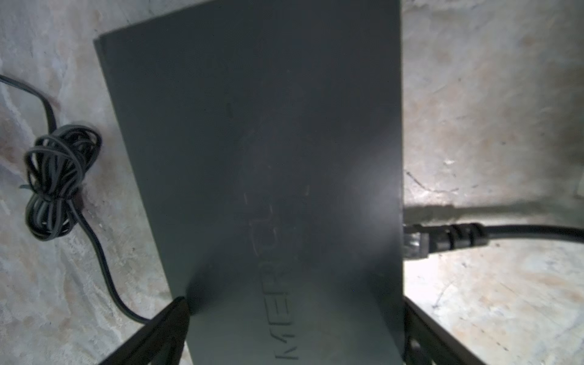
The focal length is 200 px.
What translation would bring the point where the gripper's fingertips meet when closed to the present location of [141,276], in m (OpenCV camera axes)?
(-0.094, 0.003, 0.039)

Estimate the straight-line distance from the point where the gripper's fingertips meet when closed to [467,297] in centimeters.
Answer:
8.7

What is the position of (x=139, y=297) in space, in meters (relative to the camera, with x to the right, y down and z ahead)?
(-0.099, 0.069, 0.138)

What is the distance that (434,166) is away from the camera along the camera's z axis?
0.284 feet

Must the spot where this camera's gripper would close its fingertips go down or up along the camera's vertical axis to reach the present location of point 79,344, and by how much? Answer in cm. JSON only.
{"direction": "down", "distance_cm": 6.7}

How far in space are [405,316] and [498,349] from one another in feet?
0.226

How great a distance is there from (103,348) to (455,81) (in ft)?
0.892

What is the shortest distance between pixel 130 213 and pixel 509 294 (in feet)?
0.656

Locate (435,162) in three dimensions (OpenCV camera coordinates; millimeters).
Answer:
(62, -10, 86)

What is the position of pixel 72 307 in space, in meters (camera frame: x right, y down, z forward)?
(-0.162, 0.085, 0.154)

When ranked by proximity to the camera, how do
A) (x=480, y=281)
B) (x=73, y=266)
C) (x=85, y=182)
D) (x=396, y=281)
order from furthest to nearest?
(x=73, y=266) > (x=85, y=182) > (x=480, y=281) > (x=396, y=281)

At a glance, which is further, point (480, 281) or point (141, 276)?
point (141, 276)

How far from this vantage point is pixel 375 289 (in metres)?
0.075

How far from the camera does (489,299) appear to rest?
9.6 cm

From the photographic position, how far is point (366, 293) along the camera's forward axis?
76 millimetres

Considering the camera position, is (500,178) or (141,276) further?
(141,276)

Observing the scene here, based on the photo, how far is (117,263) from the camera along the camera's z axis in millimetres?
134

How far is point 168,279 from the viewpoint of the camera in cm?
8.9

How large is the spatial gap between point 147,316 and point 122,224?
0.064m

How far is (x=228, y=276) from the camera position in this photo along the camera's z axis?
0.084 metres

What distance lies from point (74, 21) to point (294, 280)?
6.04 inches

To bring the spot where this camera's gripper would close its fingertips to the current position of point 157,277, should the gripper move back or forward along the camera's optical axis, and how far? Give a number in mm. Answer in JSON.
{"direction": "forward", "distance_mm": 36}

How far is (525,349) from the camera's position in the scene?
99mm

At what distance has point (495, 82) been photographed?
0.076 metres

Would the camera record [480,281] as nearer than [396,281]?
No

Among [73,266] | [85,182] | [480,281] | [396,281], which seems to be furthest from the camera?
[73,266]

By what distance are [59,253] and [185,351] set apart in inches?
4.26
